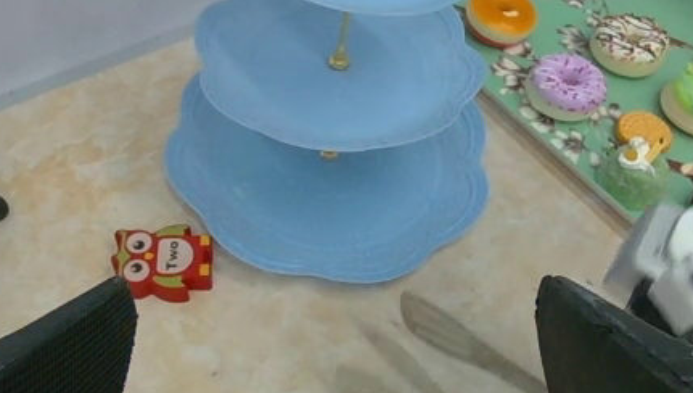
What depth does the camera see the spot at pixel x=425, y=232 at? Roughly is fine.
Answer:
53 centimetres
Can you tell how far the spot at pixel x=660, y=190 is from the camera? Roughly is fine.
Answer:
56 centimetres
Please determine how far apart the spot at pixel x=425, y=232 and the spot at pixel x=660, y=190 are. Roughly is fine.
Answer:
20 centimetres
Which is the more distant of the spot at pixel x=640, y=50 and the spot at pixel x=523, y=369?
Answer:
The spot at pixel x=640, y=50
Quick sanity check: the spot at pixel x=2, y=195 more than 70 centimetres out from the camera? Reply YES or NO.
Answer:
NO
